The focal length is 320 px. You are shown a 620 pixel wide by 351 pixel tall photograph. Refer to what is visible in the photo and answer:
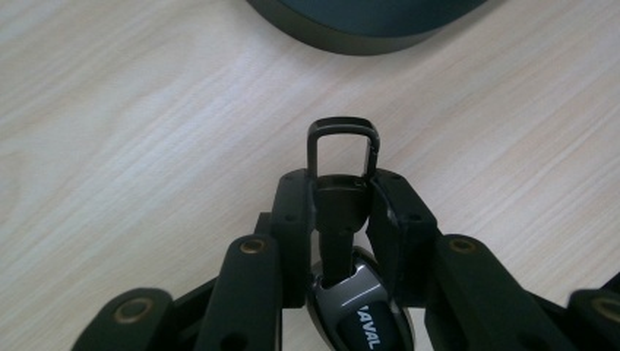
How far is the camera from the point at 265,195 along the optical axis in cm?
16.0

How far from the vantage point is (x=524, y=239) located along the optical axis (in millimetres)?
184

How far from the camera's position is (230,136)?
155mm

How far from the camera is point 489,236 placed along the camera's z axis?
0.591ft

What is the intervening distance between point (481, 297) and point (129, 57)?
16.4 cm

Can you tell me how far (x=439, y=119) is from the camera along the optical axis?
0.17 metres

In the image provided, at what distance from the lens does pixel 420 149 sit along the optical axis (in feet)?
0.56

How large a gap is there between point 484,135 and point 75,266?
0.721ft

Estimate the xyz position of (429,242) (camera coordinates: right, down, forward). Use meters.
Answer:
(0.029, 0.016, 0.077)

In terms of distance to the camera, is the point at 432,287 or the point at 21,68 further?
the point at 21,68

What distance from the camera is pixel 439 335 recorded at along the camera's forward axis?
71 millimetres

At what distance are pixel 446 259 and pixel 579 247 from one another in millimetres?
183

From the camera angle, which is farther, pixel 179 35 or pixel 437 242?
pixel 179 35

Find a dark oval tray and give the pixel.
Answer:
(366, 40)

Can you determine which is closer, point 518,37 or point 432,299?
point 432,299

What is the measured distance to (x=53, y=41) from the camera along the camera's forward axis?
140mm

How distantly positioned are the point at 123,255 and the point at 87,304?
30 mm

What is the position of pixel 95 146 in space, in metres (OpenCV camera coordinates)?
(-0.100, -0.013, 0.147)
